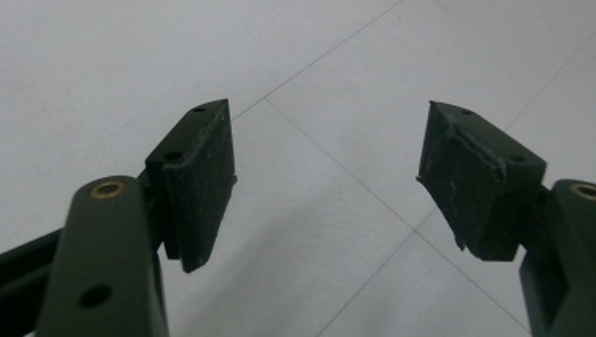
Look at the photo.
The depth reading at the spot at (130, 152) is 16 cm.
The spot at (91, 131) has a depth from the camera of 16 cm.
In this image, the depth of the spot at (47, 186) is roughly 15 cm.
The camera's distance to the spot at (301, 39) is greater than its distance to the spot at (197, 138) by 10 cm.
